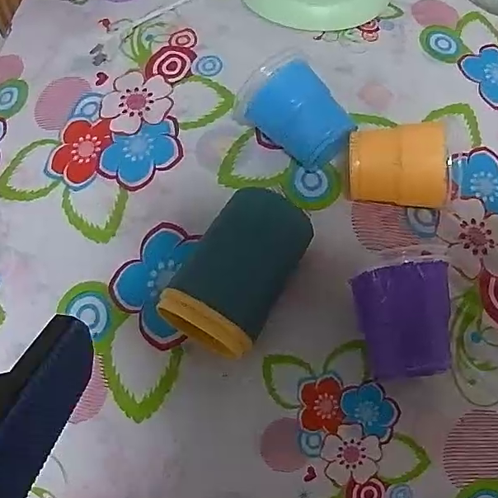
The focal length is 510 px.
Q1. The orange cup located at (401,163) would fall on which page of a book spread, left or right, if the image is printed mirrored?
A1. Left

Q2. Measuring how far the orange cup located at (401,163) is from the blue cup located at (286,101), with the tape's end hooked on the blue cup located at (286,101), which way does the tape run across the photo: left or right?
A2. Right

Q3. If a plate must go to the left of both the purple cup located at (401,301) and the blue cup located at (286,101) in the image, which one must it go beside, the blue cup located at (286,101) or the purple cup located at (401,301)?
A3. The blue cup

